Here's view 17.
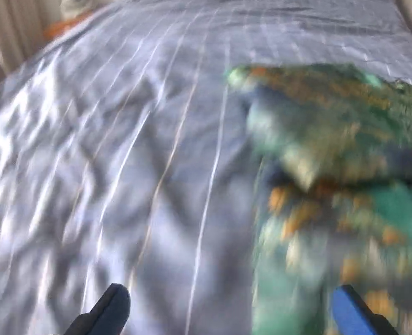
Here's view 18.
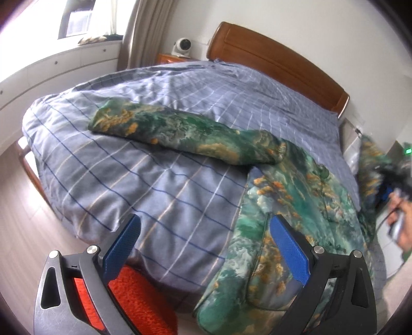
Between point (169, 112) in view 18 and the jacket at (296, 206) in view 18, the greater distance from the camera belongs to point (169, 112) in view 18.
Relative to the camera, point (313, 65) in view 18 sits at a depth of 1162 millimeters.
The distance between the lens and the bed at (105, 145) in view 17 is 296 millimeters.
